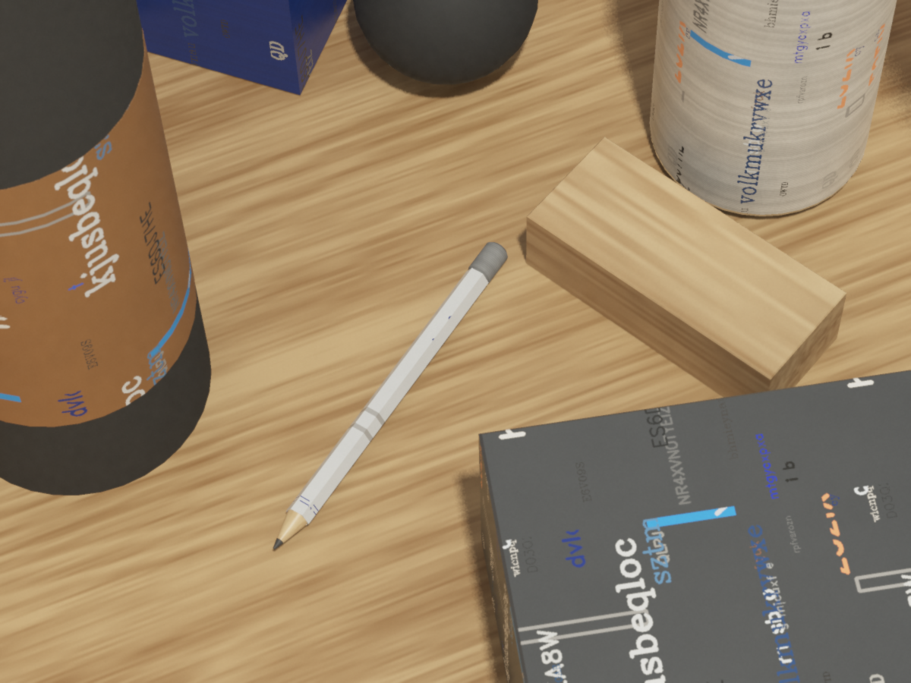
(1) How much distance separates the camera from point 187,221? Use a full sentence.
Solution: The distance from the camera to point 187,221 is 29.1 inches.
(2) how about the block at 682,275, is it farther than 66 inches from the camera
Solution: no
(3) Which is nearer in depth, point 159,218 or point 359,92? Use a full sentence.
Solution: When point 159,218 and point 359,92 are compared by distance to the camera, the closer is point 159,218.
(4) Give me the range from the camera to the pencil at 392,391. Use a full sentence.
Solution: Along the camera's viewing axis, the pencil at 392,391 is 27.5 inches out.
